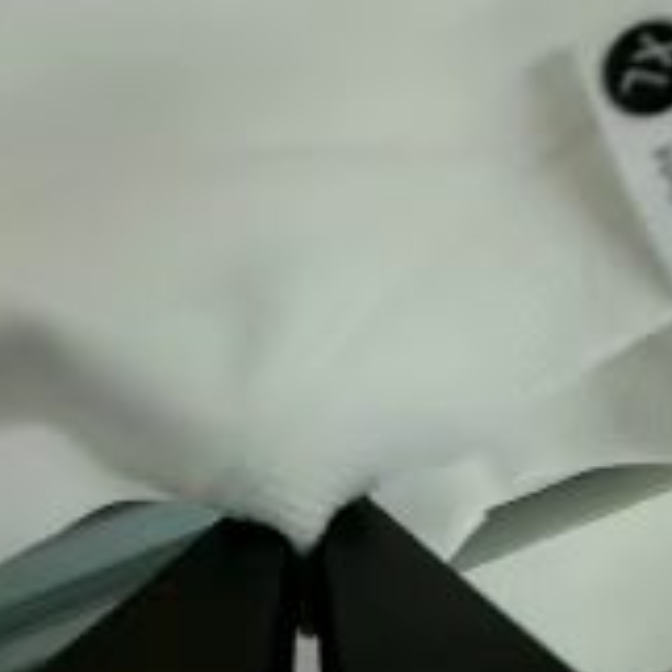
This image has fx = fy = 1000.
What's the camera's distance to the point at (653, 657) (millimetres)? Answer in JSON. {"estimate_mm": 245}
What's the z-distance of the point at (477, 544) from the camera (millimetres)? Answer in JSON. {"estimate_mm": 215}
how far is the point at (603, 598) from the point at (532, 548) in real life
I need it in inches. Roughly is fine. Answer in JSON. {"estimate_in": 1}
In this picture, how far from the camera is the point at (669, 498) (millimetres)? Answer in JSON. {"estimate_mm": 221}
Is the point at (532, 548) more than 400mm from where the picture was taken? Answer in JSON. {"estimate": false}
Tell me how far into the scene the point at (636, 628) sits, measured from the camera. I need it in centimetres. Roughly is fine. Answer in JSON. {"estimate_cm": 24}
